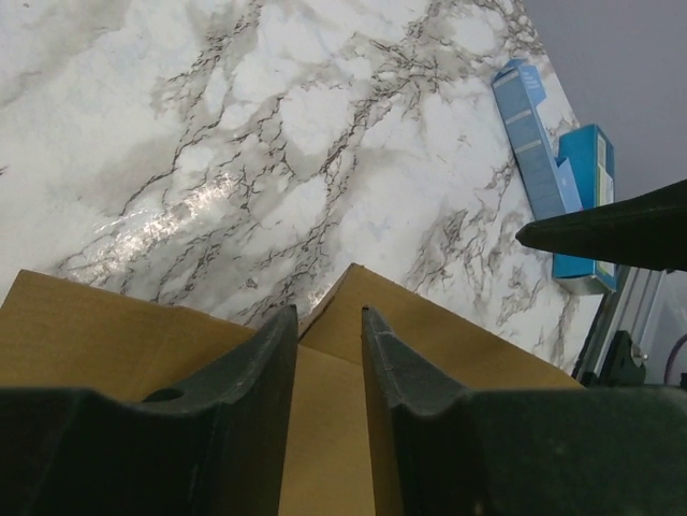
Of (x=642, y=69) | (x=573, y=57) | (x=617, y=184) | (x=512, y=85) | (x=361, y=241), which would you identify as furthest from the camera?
(x=617, y=184)

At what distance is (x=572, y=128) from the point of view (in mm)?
521

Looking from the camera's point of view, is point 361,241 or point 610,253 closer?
point 610,253

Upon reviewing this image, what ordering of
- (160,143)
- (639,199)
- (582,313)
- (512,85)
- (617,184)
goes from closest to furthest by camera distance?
(639,199) < (160,143) < (512,85) < (582,313) < (617,184)

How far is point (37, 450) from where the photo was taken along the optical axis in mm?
31

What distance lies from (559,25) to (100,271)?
58.8 cm

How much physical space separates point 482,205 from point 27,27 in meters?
0.328

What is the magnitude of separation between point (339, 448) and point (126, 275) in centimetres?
15.0

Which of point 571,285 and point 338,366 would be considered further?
point 571,285

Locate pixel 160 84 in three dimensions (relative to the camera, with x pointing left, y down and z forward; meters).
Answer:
(0.097, -0.093, 0.216)

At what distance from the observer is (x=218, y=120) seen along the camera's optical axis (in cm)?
23.3

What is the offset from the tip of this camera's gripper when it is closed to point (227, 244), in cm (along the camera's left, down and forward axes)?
(5.7, -2.9, 7.5)

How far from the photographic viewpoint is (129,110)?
0.672 feet

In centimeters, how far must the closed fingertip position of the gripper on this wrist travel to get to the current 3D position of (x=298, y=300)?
9.8

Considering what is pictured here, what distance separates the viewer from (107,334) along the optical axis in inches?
5.27

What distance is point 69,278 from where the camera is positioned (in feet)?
0.585

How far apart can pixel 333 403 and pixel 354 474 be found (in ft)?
0.149

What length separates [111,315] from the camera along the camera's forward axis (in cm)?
13.4

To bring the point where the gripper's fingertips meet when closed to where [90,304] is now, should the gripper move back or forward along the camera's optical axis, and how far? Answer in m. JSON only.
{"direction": "back", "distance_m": 0.018}

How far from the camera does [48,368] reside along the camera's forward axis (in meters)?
0.125

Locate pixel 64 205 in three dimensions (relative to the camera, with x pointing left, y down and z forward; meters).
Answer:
(0.123, -0.025, 0.182)

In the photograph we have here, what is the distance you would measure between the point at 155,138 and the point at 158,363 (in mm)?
122

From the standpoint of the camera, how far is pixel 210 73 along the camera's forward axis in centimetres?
23.5

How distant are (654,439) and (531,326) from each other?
391 millimetres

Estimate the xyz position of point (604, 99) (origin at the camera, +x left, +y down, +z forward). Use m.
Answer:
(-0.334, -0.211, 0.537)

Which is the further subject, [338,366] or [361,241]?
[361,241]

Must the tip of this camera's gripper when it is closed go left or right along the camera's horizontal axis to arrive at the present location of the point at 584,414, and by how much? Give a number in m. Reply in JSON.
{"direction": "right", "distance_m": 0.025}
